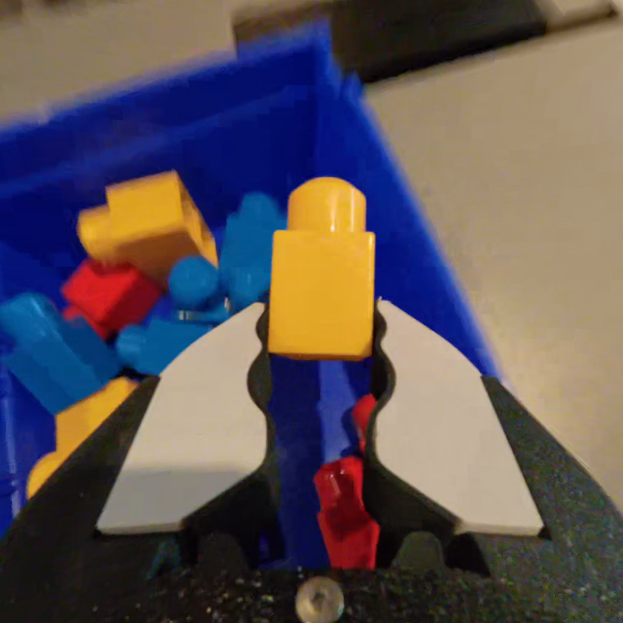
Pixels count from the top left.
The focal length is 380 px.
The distance between the camera and the tan table at column 584, row 230 comes out to 25.9 cm.
A straight line from the tan table at column 584, row 230 to the yellow one-stud block at column 321, row 281 would be 23.2 cm long.
Pixel column 216, row 67 is more remote from the camera than the yellow one-stud block at column 321, row 281 by 6.8 cm.
The camera depth at pixel column 482, row 385 is 9.0 cm.
The blue bin at column 103, row 130 lies at a distance from pixel column 216, row 67 of about 6.2 cm.
From pixel column 419, row 289 to pixel column 252, row 62 it is 13.3 cm.
